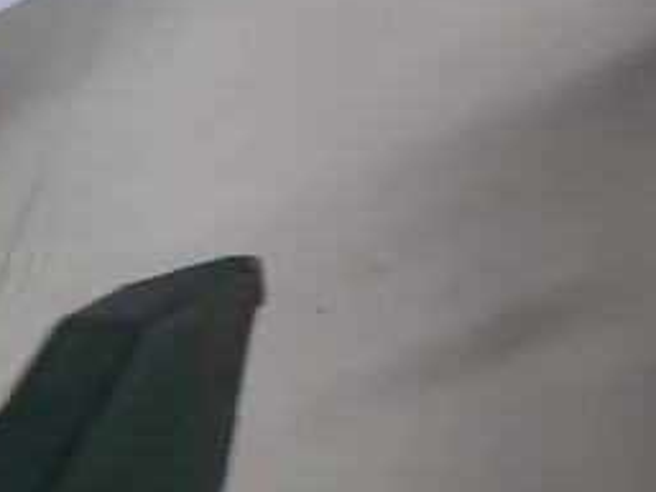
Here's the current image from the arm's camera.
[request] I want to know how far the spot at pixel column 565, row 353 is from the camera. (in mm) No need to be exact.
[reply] I'd estimate 213 mm.
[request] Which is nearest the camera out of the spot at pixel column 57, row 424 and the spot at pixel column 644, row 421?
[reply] The spot at pixel column 57, row 424 sits closer.
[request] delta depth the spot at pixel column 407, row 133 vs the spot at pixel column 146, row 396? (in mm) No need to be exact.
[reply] Depth difference is 237 mm.
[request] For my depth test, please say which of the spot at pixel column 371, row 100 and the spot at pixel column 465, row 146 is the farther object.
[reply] The spot at pixel column 371, row 100 is the more distant one.
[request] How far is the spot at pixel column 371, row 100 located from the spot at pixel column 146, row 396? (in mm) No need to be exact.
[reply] Roughly 273 mm in a straight line.
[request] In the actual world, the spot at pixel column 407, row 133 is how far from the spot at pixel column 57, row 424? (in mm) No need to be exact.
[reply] Approximately 251 mm.
